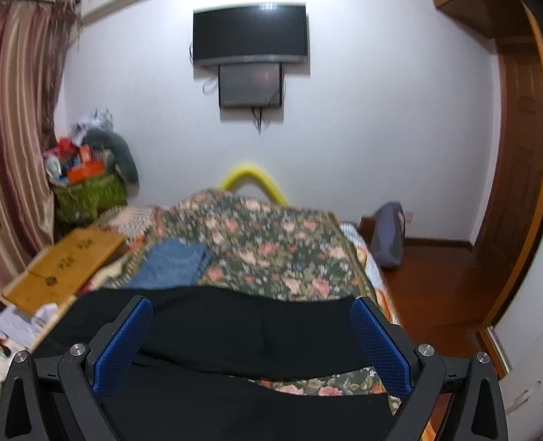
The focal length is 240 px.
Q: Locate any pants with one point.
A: 242,336
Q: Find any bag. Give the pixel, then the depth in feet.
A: 388,236, 5 feet
